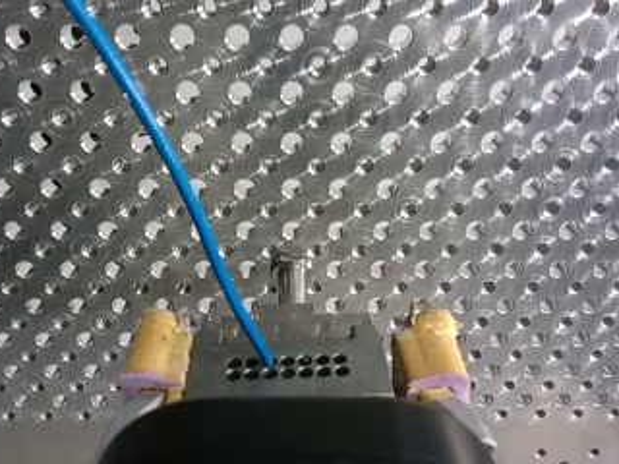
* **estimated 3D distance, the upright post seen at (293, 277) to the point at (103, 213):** 8.5 cm
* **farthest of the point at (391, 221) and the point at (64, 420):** the point at (64, 420)
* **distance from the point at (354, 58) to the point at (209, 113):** 5.9 cm
